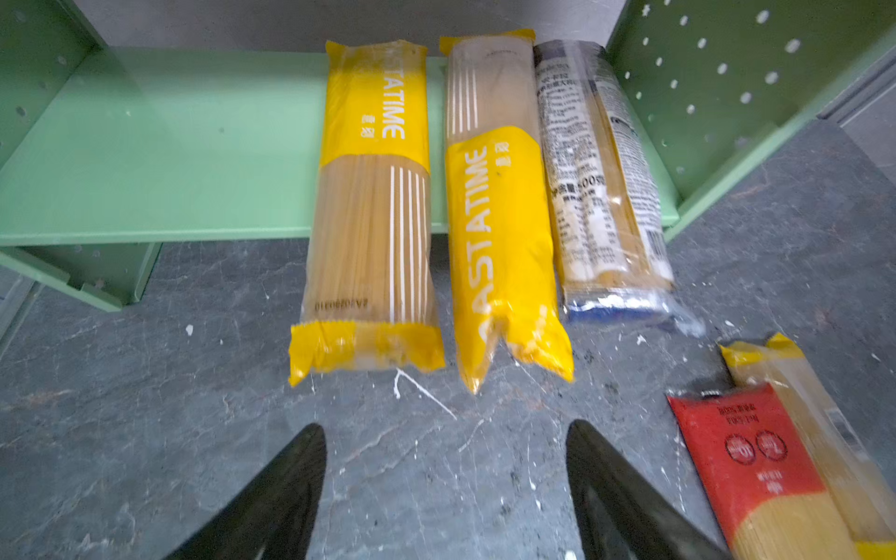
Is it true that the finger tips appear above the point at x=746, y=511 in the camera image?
yes
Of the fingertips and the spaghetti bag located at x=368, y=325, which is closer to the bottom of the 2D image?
the fingertips
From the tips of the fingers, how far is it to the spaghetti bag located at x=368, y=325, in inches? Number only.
2.9
